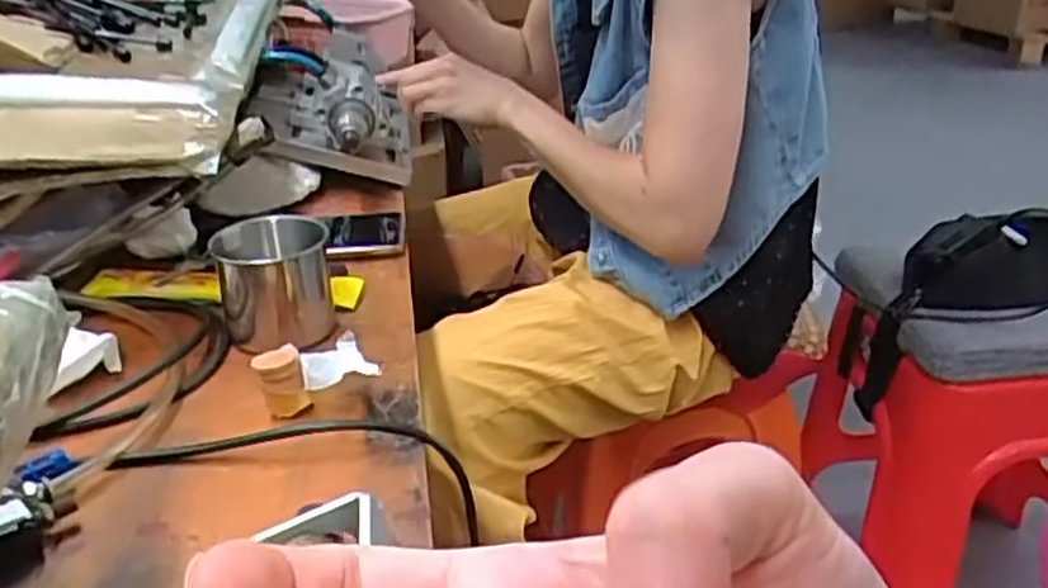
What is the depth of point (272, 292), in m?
0.570
